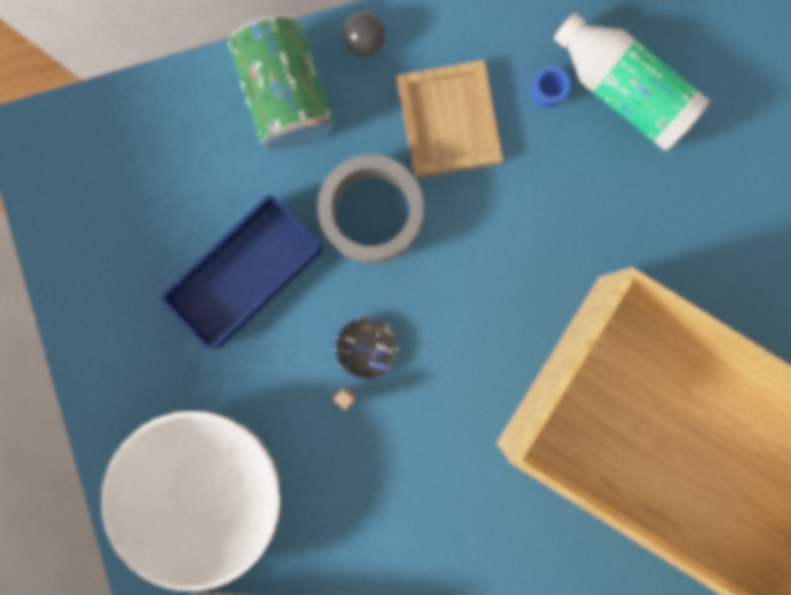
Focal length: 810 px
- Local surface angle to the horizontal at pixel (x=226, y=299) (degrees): 0
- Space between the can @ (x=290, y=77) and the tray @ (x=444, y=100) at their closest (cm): 7.1
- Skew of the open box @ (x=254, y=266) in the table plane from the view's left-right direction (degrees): 43
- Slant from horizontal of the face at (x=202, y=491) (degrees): 0
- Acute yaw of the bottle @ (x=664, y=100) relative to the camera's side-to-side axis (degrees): 40
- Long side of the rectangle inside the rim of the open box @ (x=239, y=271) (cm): 14.4
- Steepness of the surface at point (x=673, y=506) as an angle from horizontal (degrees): 0
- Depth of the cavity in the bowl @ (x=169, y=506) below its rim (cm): 6.7
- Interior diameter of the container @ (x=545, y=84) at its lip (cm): 2.6
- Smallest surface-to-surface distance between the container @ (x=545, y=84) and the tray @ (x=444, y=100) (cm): 4.3
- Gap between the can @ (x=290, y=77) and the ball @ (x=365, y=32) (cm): 3.5
